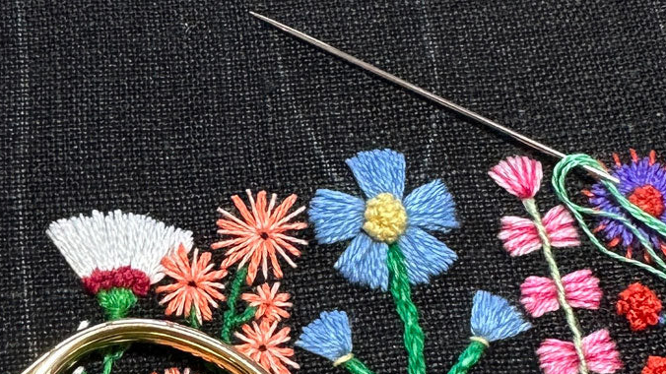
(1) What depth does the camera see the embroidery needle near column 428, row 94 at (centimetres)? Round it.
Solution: Roughly 18 centimetres from the viewpoint.
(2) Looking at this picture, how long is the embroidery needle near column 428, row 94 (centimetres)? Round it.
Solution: About 4 centimetres.
